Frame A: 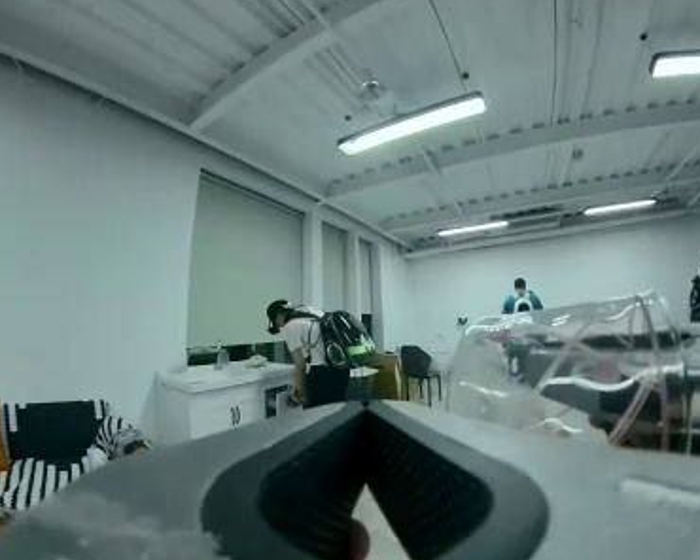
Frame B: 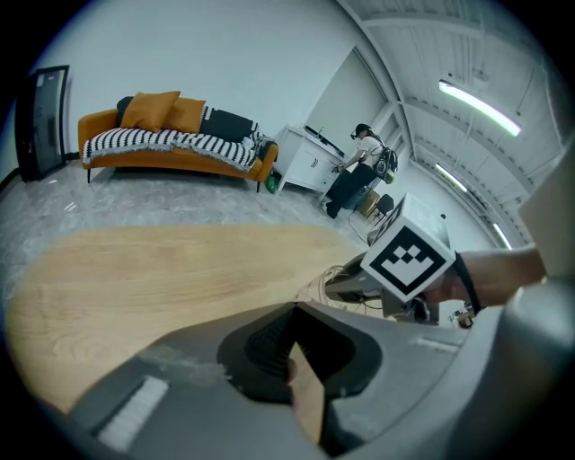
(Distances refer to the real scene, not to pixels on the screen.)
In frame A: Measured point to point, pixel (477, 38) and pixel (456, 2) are 39 centimeters apart.
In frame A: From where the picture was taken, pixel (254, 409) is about 198 centimeters away.
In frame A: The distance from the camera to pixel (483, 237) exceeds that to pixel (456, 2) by 343 centimeters.
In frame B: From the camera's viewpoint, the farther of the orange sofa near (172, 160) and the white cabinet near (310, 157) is the white cabinet.
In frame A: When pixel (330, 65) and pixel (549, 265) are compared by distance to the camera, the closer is pixel (330, 65).
